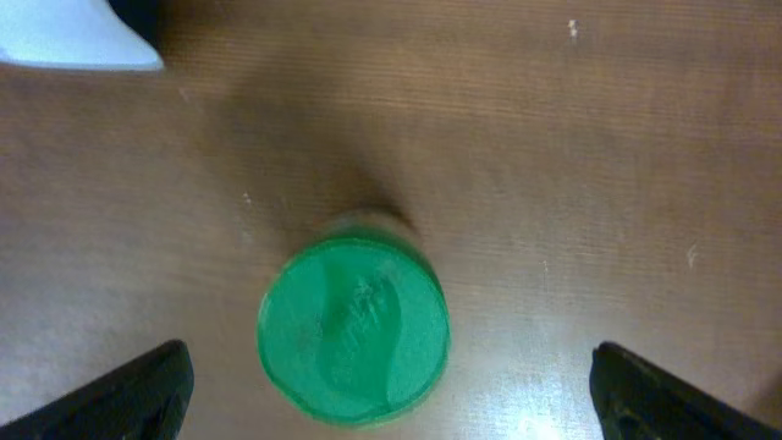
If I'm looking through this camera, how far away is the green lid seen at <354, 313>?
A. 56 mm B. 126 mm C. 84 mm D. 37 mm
B
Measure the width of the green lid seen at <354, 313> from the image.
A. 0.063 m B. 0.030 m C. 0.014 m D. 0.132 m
A
